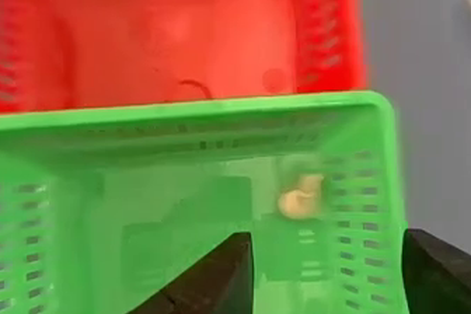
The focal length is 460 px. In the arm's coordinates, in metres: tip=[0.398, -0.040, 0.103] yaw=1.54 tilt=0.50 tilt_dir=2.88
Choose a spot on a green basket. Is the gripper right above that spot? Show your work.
Green basket: pixel (90, 196)
Where the gripper would land: (277, 251)
Offset right in the image ≈ -0.084 m
Offset up in the image ≈ 0.023 m
Image right, in the arm's axes = (cos(yaw), sin(yaw)) = (cos(1.54), sin(1.54)) = (0.031, 1.000)
Image up, in the arm's axes = (-sin(yaw), cos(yaw)) = (-1.000, 0.031)
Move = offset right × image right + offset up × image up = -0.084 × (0.031, 1.000) + 0.023 × (-1.000, 0.031) = (-0.026, -0.083) m
Goal = tip + move = (0.398, -0.040) + (-0.026, -0.083) = (0.372, -0.123) m
Length of the move = √((-0.026)² + (-0.083)²) = 0.087 m
Lined up (within 0.02 m)? 0.087 ≥ 0.02, so no
